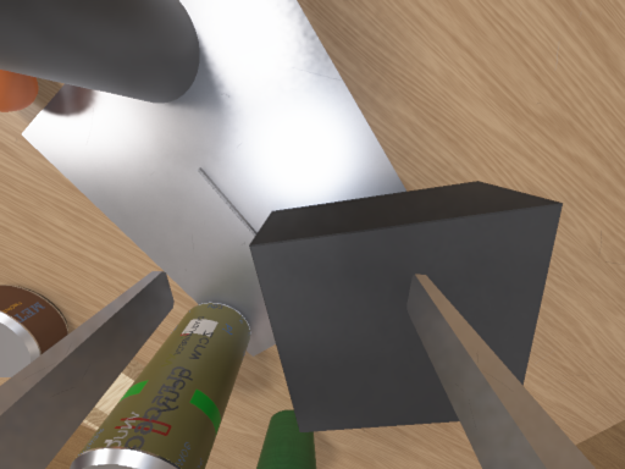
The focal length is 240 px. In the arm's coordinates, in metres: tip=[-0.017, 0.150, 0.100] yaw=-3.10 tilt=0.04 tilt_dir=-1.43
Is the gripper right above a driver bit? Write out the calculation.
Driver bit: at (226, 200)
Going straight down, the gripper lands at: (296, 252)
Offset right in the image ≈ -0.061 m
Offset up in the image ≈ 0.012 m
Image right, in the arm's axes = (cos(yaw), sin(yaw)) = (cos(-3.10), sin(-3.10)) = (-0.999, -0.042)
Image up, in the arm's axes = (-sin(yaw), cos(yaw)) = (0.042, -0.999)
Move = offset right · image right + offset up · image up = -0.061 · (-0.999, -0.042) + 0.012 · (0.042, -0.999) = (0.061, -0.009) m
Target = tip + move = (-0.017, 0.150) + (0.061, -0.009) = (0.044, 0.141) m
Distance to move = √(0.061² + (-0.009)²) = 0.062 m
Lined up (within 0.02 m)? 0.062 ≥ 0.02, so no
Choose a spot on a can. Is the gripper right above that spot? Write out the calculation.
Can: at (175, 397)
Going straight down, the gripper lands at: (296, 252)
Offset right in the image ≈ -0.073 m
Offset up in the image ≈ -0.087 m
Image right, in the arm's axes = (cos(yaw), sin(yaw)) = (cos(-3.10), sin(-3.10)) = (-0.999, -0.042)
Image up, in the arm's axes = (-sin(yaw), cos(yaw)) = (0.042, -0.999)
Move = offset right · image right + offset up · image up = -0.073 · (-0.999, -0.042) + (-0.087) · (0.042, -0.999) = (0.069, 0.090) m
Target = tip + move = (-0.017, 0.150) + (0.069, 0.090) = (0.052, 0.240) m
Distance to move = √(0.069² + 0.090²) = 0.113 m
Lined up (within 0.02 m)? 0.113 ≥ 0.02, so no
